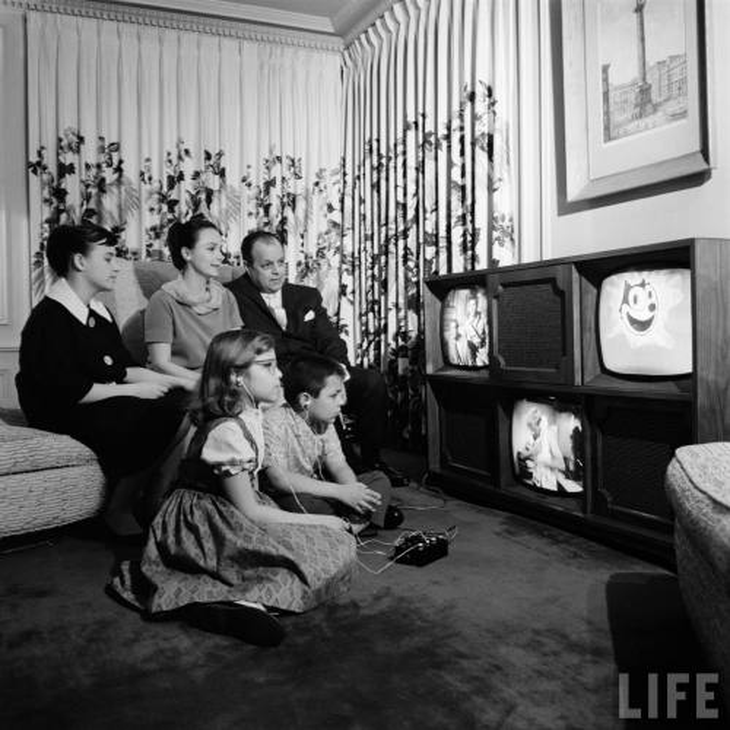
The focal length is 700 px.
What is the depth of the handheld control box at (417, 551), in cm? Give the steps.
Endpoints: (393, 548), (449, 551)
True size ≈ 15.4 cm
Apparent size = √((449 - 393)² + (551 - 548)²) = 56 px
Depth = focal length · true size / apparent size = 700 · 15.4 / 56 = 192.5 cm
